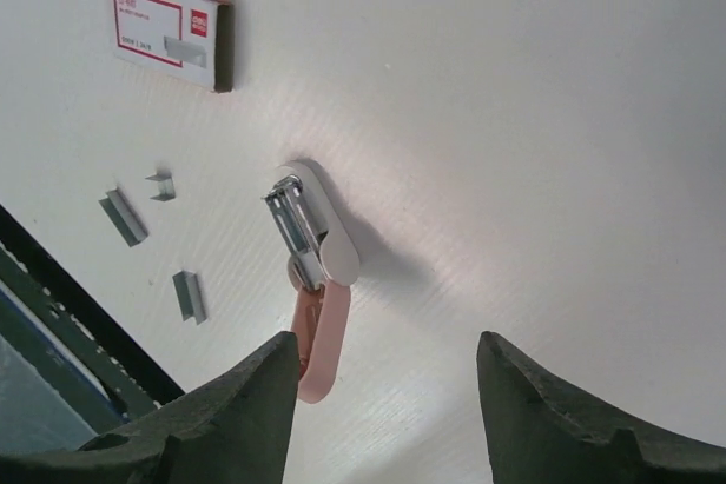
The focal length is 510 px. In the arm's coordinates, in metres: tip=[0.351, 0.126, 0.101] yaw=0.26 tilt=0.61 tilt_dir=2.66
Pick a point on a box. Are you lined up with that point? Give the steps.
Box: pixel (171, 32)
Going straight down, the gripper lands at: (483, 235)
Error right in the picture ≈ -0.152 m
Error up in the picture ≈ 0.078 m
Picture right, in the arm's axes = (cos(yaw), sin(yaw)) = (cos(0.26), sin(0.26)) = (0.966, 0.257)
Picture up, in the arm's axes = (-sin(yaw), cos(yaw)) = (-0.257, 0.966)
Move = error right * picture right + error up * picture up = -0.152 * (0.966, 0.257) + 0.078 * (-0.257, 0.966) = (-0.167, 0.036) m
Target = tip + move = (0.351, 0.126) + (-0.167, 0.036) = (0.184, 0.162) m
Distance to move = sqrt((-0.167)^2 + 0.036^2) = 0.171 m
Lined up (within 0.02 m)? 0.171 >= 0.02, so no
